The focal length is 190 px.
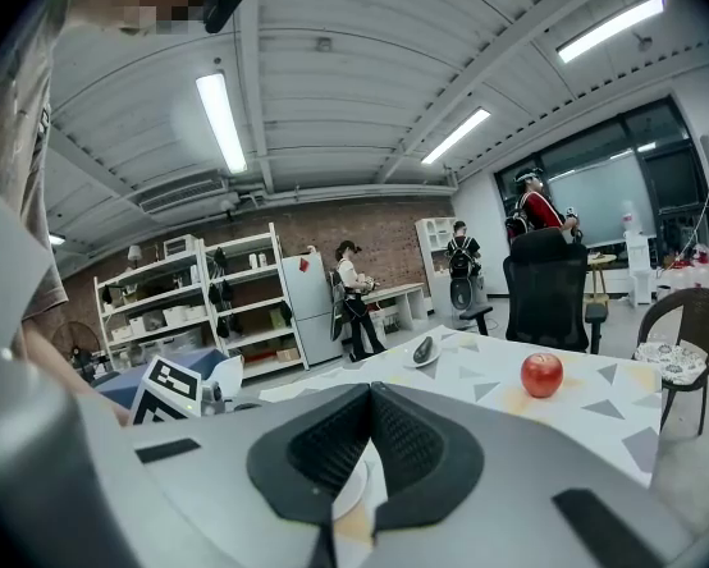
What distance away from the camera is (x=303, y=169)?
9.190 feet

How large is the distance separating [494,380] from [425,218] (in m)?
4.092

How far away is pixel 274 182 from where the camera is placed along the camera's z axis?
292.8 centimetres

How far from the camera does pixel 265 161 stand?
2.114 metres

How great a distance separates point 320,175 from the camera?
122.08 inches

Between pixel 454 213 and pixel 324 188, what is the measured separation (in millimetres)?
3139

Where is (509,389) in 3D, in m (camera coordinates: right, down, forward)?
(0.304, 0.209, 0.283)

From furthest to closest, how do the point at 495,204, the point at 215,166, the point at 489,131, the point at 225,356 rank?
1. the point at 495,204
2. the point at 489,131
3. the point at 215,166
4. the point at 225,356

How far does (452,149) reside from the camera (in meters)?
2.769

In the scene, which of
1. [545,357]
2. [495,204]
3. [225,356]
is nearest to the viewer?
[545,357]

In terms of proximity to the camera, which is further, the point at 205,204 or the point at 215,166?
the point at 205,204

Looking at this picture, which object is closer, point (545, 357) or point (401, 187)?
point (545, 357)

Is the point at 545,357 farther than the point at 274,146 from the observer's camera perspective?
No

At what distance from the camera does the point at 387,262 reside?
355.6 cm

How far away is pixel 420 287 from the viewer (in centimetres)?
308.9

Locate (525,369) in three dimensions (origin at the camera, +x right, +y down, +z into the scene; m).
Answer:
(0.308, 0.155, 0.257)

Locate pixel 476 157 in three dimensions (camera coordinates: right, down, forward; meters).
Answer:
(2.416, -2.590, 3.086)

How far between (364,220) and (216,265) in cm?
255.1

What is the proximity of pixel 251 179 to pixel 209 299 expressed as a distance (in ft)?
6.109

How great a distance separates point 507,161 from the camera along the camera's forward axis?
273.6 cm

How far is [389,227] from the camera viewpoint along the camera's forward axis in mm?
3625

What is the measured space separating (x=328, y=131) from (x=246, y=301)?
2.625 m

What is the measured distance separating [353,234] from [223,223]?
87.93 inches
